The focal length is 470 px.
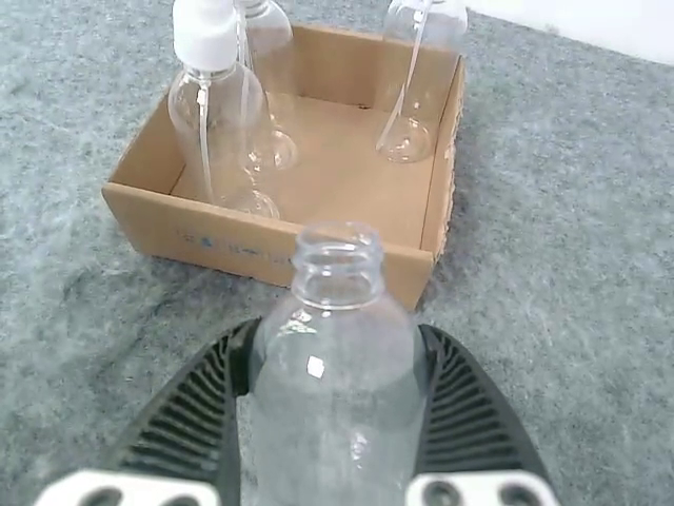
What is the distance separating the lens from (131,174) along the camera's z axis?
28.0 centimetres

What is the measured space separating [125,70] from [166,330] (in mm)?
257

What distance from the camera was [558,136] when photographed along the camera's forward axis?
0.397m

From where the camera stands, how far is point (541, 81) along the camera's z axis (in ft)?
1.430

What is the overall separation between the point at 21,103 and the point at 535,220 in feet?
1.343

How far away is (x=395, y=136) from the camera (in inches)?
14.59

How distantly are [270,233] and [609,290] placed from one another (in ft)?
0.742

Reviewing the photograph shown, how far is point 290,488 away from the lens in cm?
12.6

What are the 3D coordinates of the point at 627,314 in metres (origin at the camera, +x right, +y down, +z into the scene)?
(0.179, 0.038, 0.304)

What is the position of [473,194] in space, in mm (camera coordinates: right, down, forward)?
(96, -45, 356)

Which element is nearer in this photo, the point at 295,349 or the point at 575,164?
the point at 295,349

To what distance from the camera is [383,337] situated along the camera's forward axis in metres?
0.122

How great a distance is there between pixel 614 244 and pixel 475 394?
0.287 metres

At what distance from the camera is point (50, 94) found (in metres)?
0.388

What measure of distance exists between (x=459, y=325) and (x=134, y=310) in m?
0.196

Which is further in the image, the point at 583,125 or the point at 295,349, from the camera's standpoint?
the point at 583,125

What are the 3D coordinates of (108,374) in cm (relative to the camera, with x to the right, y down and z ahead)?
(-13.1, 6.6, 26.3)

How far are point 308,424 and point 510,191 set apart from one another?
0.950 feet

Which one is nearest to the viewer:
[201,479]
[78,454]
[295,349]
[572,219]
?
[201,479]

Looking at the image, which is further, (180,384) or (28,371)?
(28,371)

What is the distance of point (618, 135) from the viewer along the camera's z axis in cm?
40.2

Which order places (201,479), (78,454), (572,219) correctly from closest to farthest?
(201,479) → (78,454) → (572,219)

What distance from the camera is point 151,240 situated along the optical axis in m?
0.287
